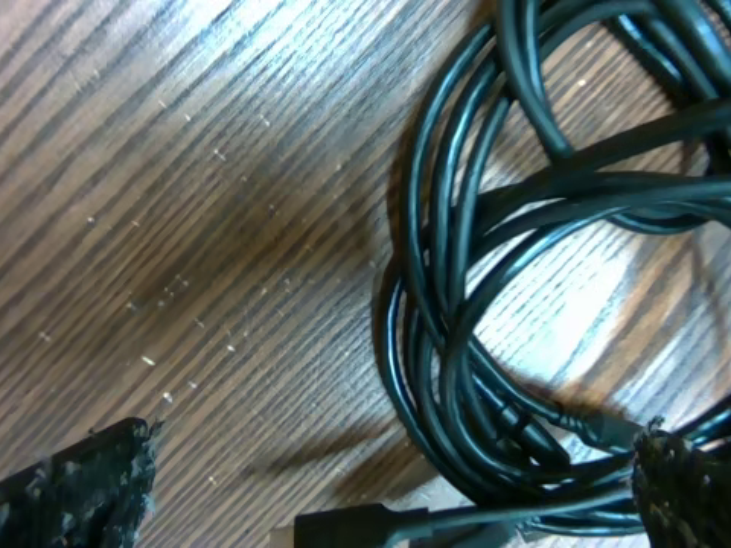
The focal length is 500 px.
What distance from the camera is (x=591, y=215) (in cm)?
10.4

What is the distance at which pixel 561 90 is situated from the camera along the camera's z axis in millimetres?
122

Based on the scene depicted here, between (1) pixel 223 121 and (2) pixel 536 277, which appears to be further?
(2) pixel 536 277

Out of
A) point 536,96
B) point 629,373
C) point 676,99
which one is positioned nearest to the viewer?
point 536,96

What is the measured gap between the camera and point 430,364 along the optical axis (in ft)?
0.43

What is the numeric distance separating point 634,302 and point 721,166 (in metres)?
0.04

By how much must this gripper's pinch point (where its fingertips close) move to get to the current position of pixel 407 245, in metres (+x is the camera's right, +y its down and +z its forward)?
(0.004, -0.041, 0.026)

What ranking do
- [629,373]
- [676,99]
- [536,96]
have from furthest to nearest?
[629,373] > [676,99] > [536,96]

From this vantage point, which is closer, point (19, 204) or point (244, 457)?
point (19, 204)

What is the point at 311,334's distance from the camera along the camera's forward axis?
13.0 centimetres

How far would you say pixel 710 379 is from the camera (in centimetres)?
15.5

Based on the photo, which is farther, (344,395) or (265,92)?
(344,395)

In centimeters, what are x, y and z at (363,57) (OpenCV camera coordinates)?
(0.0, -5.0, 11.3)

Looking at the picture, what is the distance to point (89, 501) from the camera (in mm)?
78

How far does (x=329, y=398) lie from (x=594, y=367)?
0.08 meters

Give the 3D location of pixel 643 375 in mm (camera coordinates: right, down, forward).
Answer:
(88, 32, 150)

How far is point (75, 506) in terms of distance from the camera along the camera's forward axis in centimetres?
7.5

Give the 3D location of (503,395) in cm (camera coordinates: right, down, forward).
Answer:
(3.8, 3.3, 13.4)

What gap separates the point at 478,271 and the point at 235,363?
68 millimetres

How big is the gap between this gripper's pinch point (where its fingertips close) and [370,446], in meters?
0.05

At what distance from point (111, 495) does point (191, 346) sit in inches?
1.83

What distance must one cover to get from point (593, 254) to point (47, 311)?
5.50 inches

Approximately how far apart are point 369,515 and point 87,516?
68 millimetres

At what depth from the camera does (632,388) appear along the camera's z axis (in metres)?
0.15

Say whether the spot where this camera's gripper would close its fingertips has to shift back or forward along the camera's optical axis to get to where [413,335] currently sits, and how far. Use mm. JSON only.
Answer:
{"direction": "forward", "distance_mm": 34}

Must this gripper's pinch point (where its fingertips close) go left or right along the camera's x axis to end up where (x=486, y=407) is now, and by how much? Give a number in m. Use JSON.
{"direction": "right", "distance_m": 0.027}

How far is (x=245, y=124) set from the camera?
0.11 m
